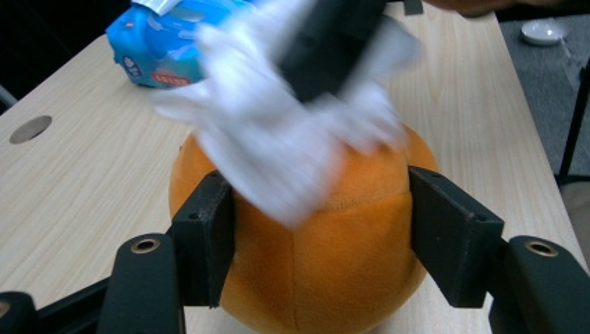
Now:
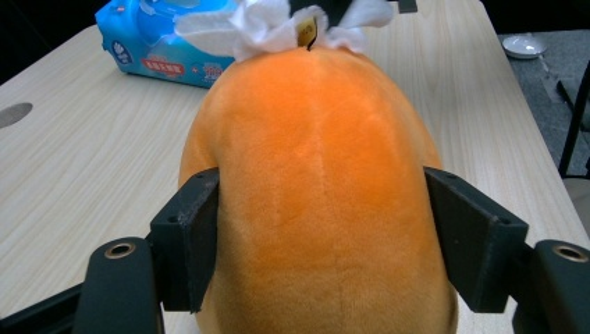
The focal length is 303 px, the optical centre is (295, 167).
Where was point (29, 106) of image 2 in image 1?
[49, 119]
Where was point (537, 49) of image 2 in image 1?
[559, 34]
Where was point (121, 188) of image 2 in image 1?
[135, 202]
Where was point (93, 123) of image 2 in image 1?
[108, 136]
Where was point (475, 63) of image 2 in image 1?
[479, 70]
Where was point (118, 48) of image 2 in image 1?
[129, 62]
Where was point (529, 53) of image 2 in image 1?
[550, 39]
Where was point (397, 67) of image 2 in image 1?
[400, 75]
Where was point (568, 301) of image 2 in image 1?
on the gripper
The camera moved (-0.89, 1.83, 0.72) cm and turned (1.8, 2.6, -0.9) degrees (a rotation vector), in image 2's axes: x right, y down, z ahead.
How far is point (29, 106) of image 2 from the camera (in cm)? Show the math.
Same point in image 1: (49, 119)
Lens distortion: small
With the camera's turn undone = (49, 119) rotated by (-1.8, -2.6, 0.9) degrees = (27, 123)
Shift in y = 123 - 106 = 17 px
Pixels from centre = 123 - 167 = -44 px
Depth = (focal length · move down - pixels from centre · move ahead) / shift = (303 · 1.83 - (-44) · 0.72) / 17 = (554.49 - (-31.68)) / 17 = 586.17 / 17 = 34.5 cm
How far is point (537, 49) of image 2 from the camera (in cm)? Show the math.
Same point in image 1: (559, 34)
Lens distortion: small
With the camera's turn undone = (559, 34) rotated by (-1.8, -2.6, 0.9) degrees = (534, 54)
Shift in y = 54 - 49 = 5 px, too small to triangulate
Depth by eye ≈ 128.4 cm
